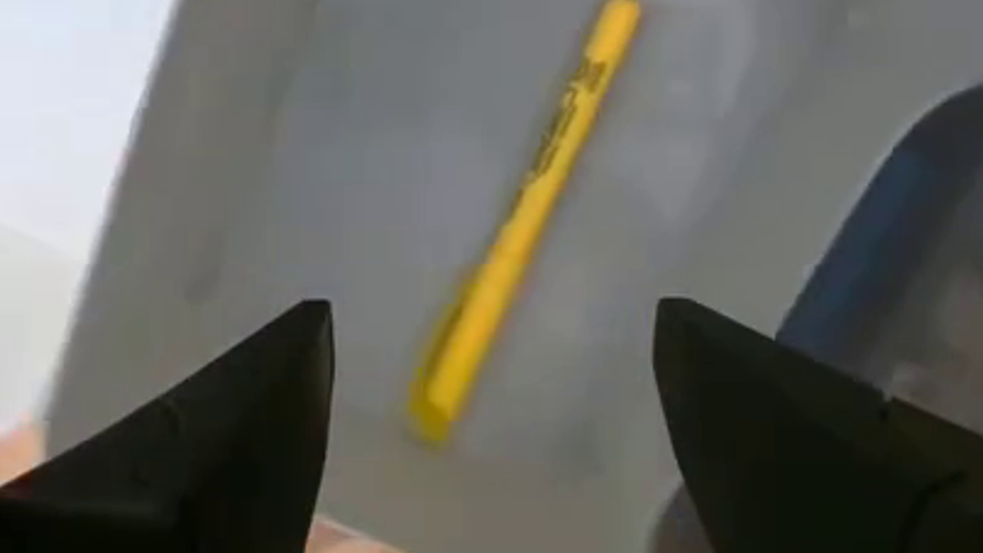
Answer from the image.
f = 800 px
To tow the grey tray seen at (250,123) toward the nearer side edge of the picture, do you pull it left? yes
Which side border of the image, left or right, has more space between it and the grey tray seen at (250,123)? right
